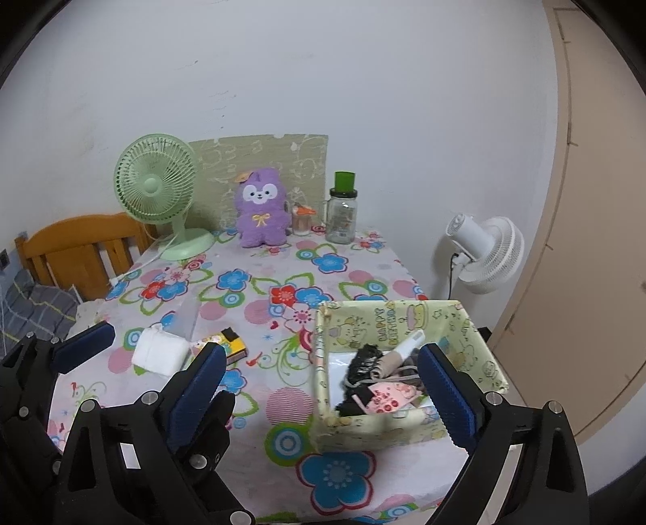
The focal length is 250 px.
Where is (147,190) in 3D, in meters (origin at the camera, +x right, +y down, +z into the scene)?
(-0.374, -0.186, 0.418)

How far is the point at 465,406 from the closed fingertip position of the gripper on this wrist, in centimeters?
8.0

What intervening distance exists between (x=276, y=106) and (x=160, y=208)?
41.0 centimetres

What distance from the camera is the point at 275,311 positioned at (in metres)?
0.43

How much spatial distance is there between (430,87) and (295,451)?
36.87 inches

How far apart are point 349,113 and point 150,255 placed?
69.7 cm

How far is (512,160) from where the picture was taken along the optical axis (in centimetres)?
70.1

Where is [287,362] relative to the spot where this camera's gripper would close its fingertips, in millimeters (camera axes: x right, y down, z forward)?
(-49, 85, 207)

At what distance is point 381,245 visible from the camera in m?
0.67

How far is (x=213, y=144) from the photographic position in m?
0.59

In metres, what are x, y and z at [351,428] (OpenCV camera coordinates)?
(0.024, 0.119, 0.168)

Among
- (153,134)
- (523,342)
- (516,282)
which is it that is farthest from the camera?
(516,282)

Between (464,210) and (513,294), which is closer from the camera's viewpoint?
(464,210)

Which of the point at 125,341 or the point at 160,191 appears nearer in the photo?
the point at 125,341

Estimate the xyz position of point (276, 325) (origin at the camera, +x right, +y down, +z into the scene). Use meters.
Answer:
(-0.072, 0.080, 0.399)

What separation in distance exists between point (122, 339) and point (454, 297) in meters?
1.22

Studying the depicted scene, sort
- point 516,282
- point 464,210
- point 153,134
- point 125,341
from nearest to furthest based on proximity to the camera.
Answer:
1. point 125,341
2. point 153,134
3. point 464,210
4. point 516,282

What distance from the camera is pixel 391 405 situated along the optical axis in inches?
9.01

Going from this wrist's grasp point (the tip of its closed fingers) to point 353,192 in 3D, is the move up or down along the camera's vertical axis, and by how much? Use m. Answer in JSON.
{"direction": "up", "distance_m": 0.248}

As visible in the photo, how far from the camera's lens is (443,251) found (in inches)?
35.28

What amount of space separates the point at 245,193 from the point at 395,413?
0.61 m

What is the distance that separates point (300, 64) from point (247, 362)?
732 millimetres

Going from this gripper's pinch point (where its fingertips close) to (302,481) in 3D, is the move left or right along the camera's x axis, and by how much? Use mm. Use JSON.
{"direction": "left", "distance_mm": 20}

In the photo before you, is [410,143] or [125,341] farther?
[410,143]

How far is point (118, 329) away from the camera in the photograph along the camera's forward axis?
1.140 feet

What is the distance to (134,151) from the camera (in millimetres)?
372

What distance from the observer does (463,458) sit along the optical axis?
7.95 inches
